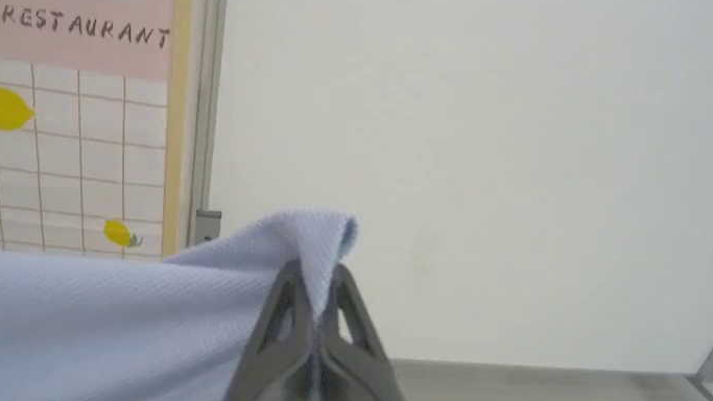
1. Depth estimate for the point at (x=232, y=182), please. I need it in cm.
Measured from the camera, the point at (x=232, y=182) is 75.4 centimeters away.
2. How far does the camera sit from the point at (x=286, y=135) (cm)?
The range from the camera to the point at (x=286, y=135) is 74.0 centimeters.
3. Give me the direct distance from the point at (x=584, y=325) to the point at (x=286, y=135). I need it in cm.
Between the point at (x=584, y=325) and the point at (x=286, y=135), the distance is 67.4 centimeters.
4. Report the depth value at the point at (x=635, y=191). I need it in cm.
The scene depth at the point at (x=635, y=191) is 88.7 centimeters.
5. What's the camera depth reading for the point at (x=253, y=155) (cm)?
The z-distance from the camera to the point at (x=253, y=155) is 74.3 centimeters.
